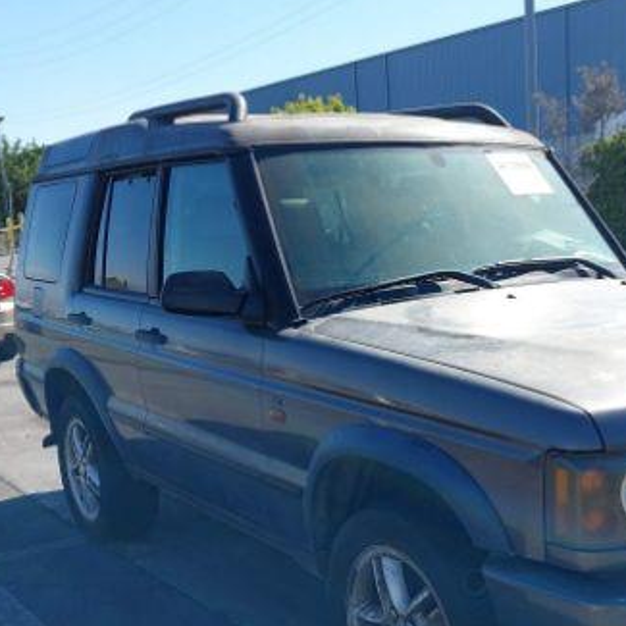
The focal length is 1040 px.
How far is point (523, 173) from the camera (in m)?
4.54
